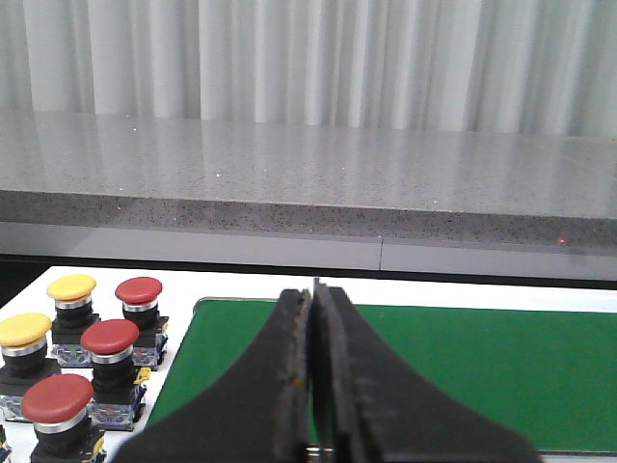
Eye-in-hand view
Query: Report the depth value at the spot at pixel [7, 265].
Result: Maybe 23.9 in.
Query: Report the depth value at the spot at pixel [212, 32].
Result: Maybe 39.6 in.
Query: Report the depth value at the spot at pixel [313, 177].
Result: Maybe 26.6 in.
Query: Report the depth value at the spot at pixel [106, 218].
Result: Maybe 22.8 in.
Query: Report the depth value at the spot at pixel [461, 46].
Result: Maybe 40.9 in.
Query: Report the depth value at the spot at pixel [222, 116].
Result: Maybe 42.6 in.
